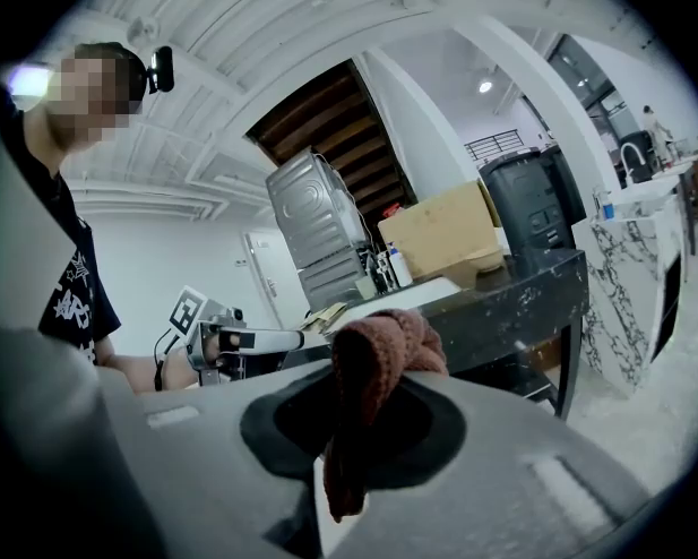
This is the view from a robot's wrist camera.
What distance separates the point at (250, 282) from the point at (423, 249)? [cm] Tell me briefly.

The distance separating the point at (250, 282) and the point at (423, 249) is roughly 261.5cm.

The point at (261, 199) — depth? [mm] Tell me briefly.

The z-distance from the camera to the point at (261, 199) is 2380mm.

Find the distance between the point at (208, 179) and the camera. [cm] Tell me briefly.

The point at (208, 179) appears at a camera distance of 157.4cm.

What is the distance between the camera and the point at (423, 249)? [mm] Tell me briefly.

The point at (423, 249) appears at a camera distance of 768mm.

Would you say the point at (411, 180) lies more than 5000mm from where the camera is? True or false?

false

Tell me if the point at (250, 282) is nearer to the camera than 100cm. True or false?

false

